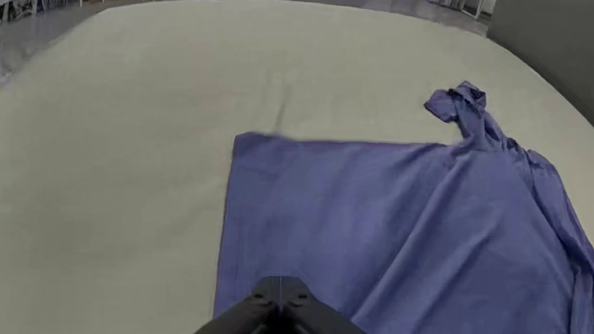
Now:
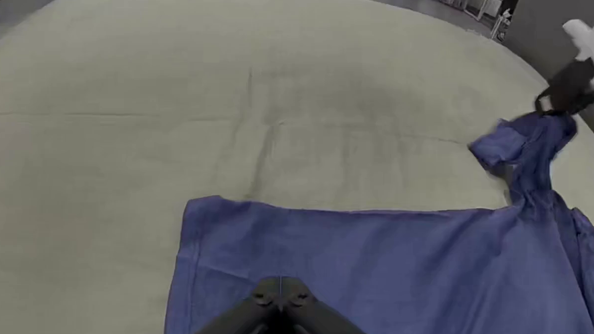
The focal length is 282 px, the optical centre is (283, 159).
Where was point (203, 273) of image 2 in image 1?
[249, 173]
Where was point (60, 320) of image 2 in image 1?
[151, 208]
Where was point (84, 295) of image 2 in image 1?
[169, 192]
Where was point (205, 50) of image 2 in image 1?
[232, 54]
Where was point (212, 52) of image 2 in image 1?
[237, 55]
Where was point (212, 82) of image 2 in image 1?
[241, 74]
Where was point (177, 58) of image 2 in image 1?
[212, 60]
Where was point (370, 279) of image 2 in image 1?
[355, 175]
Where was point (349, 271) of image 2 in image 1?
[340, 171]
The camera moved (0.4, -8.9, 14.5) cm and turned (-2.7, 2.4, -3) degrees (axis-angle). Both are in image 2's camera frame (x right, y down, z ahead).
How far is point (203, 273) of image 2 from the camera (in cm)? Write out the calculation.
In image 1: (249, 173)
Lens distortion: too large to triangulate
Depth by eye ≈ 19.9 cm
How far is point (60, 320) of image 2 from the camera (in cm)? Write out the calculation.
In image 1: (151, 208)
Lens distortion: too large to triangulate
Depth by eye ≈ 14.8 cm
